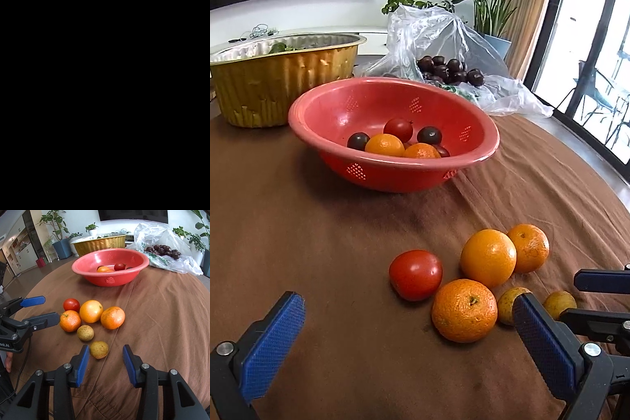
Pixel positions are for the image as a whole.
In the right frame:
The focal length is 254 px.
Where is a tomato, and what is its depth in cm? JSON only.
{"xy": [416, 274], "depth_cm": 14.3}
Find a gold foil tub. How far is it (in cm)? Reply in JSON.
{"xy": [280, 83], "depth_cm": 22.4}
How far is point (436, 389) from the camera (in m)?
0.120
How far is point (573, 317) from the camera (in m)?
0.128
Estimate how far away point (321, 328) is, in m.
0.134
